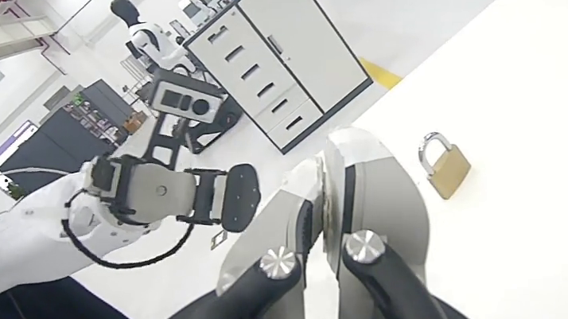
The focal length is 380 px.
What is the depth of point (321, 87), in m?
2.050
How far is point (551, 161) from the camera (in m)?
0.318
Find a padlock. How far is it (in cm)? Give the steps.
Pixel: (450, 166)
Edge pixels: (428, 174), (459, 149)
Size in pixels = sqrt((459 - 428)**2 + (174 - 149)**2) = 40 px
Real size ~ 4.0 cm
Distance from the camera = focal length * real size / size in pixels = 380 * 4.0 / 40 = 38.0 cm
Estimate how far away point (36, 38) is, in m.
5.240
